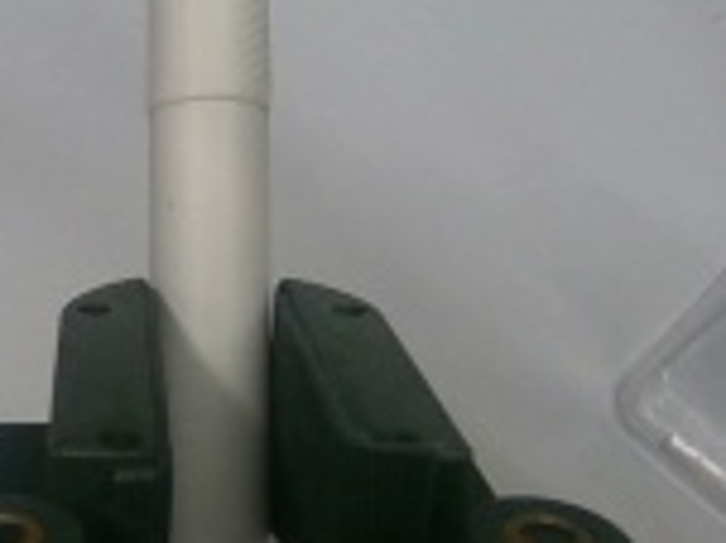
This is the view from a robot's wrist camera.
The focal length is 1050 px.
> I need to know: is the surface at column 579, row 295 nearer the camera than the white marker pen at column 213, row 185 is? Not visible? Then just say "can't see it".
no
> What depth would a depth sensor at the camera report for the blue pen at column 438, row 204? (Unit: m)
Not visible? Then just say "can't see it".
can't see it
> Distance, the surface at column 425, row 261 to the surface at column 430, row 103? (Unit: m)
roughly 0.040 metres
